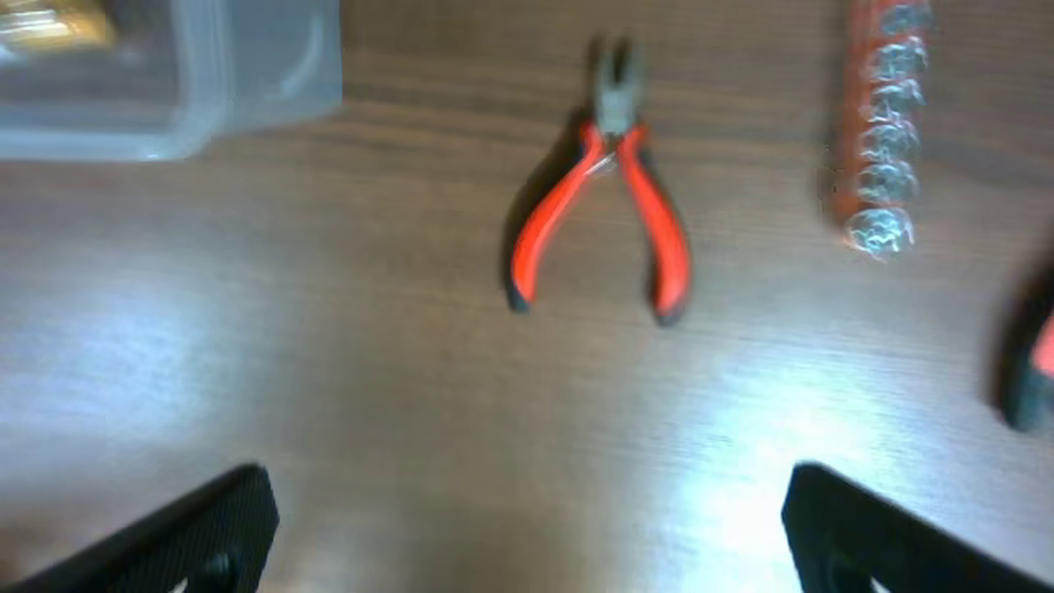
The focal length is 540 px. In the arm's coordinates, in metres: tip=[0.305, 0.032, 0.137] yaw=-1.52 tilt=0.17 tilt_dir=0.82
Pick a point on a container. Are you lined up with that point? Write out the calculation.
Container: pixel (221, 66)
Spot straight below the gripper: (563, 274)
Gap right in the image ~ -0.083 m
Gap up in the image ~ 0.076 m
Image right, in the arm's axes = (cos(yaw), sin(yaw)) = (cos(-1.52), sin(-1.52)) = (0.051, -0.999)
Image up, in the arm's axes = (-sin(yaw), cos(yaw)) = (0.999, 0.051)
Move = gap right * image right + gap up * image up = -0.083 * (0.051, -0.999) + 0.076 * (0.999, 0.051) = (0.072, 0.087) m
New position = tip + move = (0.305, 0.032) + (0.072, 0.087) = (0.377, 0.119) m
Distance to move = sqrt(0.072**2 + 0.087**2) = 0.113 m
Lined up (within 0.02 m)? 0.113 >= 0.02, so no
